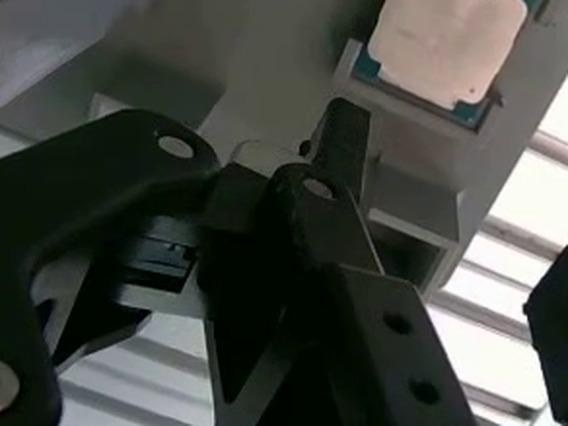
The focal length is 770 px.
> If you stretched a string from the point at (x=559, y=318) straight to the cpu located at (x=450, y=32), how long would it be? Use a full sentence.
The vector from the point at (x=559, y=318) to the cpu located at (x=450, y=32) has a length of 13.4 centimetres.
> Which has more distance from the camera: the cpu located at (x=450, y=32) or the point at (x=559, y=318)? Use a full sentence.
Checking the point at (x=559, y=318) against the cpu located at (x=450, y=32), the farther from the camera turns out to be the cpu located at (x=450, y=32).
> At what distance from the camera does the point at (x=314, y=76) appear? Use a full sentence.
Measured from the camera, the point at (x=314, y=76) is 27.8 centimetres away.
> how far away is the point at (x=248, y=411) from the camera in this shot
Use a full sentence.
In camera coordinates, the point at (x=248, y=411) has a depth of 10.0 centimetres.
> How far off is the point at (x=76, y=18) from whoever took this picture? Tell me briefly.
The camera depth at the point at (x=76, y=18) is 21.5 centimetres.
